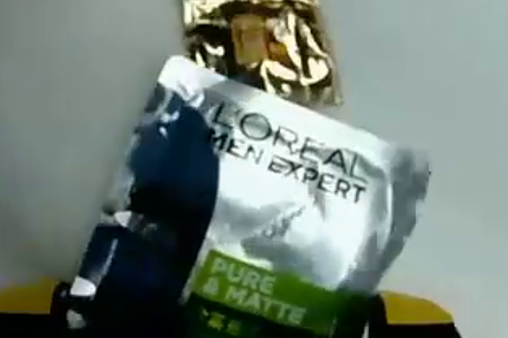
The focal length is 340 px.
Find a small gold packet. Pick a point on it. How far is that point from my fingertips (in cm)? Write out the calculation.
Where the fingertips would meet: at (245, 275), depth ≈ 12.8 cm
Small gold packet: at (254, 31), depth ≈ 14.7 cm
Forward = object depth - fingertip depth = 14.7 - 12.8 = 1.9 cm
Right of the fingertips ≈ 0.6 cm
Down from the fingertips ≈ -10.2 cm
Total distance = √(forward² + right² + down²) = √(1.9² + 0.6² + (-10.2)²) = 10.4 cm
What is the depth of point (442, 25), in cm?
15.3
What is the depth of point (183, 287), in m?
0.12
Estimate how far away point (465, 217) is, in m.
0.12
